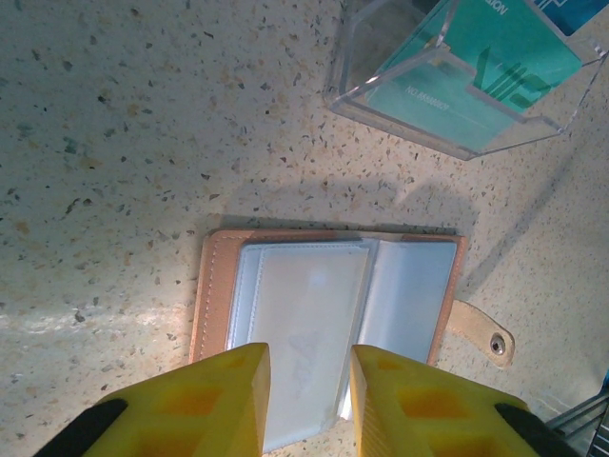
In the direction the fingers point, how far is the open tan leather card holder seen at (409, 287) ahead of the jaws in cm?
8.9 centimeters
Do we move right or left to line up with the open tan leather card holder seen at (409, 287)?
right
